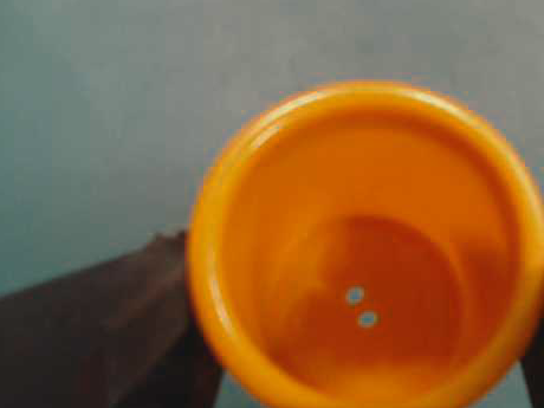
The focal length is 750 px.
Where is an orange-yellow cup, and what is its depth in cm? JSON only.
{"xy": [368, 258], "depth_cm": 15.6}
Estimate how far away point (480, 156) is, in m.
0.13
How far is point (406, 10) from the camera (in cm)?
25.1
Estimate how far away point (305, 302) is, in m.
0.15
